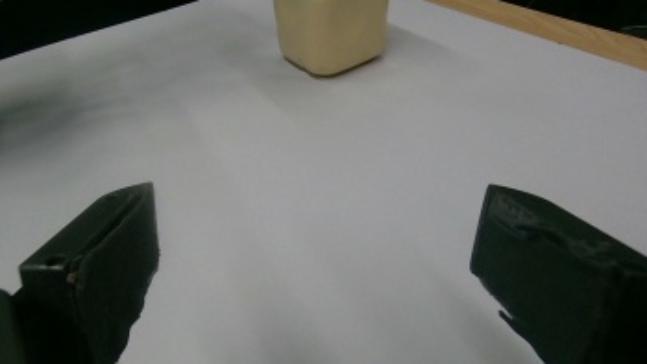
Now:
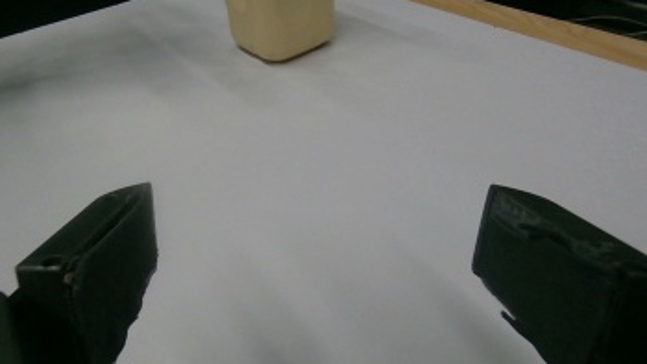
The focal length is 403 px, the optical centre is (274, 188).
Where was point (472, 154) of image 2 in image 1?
[534, 186]
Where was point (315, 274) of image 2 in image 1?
[363, 308]
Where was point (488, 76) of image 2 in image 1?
[552, 100]
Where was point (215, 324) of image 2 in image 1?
[259, 354]
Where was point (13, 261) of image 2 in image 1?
hidden
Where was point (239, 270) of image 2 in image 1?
[284, 298]
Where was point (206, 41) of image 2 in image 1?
[252, 51]
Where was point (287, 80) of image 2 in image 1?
[335, 96]
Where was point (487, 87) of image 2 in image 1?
[550, 112]
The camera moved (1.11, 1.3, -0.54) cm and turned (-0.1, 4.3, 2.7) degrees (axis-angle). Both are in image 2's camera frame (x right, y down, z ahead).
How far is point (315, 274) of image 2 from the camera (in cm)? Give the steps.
Match in image 1: (363, 308)
Lens distortion: small
Corrected for the turn = (363, 308) rotated by (0.1, -4.3, -2.7) degrees = (337, 302)
Disparity in y = 302 - 274 = 28 px
Pixels from centre = 302 - 188 = 114 px
Depth = (focal length * move down - pixels from centre * move ahead) / disparity = (403 * 1.3 - 114 * (-0.54)) / 28 = (523.9 - (-61.56)) / 28 = 585.46 / 28 = 20.9 cm
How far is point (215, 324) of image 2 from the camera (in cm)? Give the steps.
Match in image 1: (259, 354)
Lens distortion: small
Corrected for the turn = (259, 354) rotated by (0.1, -4.3, -2.7) degrees = (236, 355)
Disparity in y = 355 - 324 = 31 px
Pixels from centre = 355 - 188 = 167 px
Depth = (focal length * move down - pixels from centre * move ahead) / disparity = (403 * 1.3 - 167 * (-0.54)) / 31 = (523.9 - (-90.18)) / 31 = 614.08 / 31 = 19.8 cm
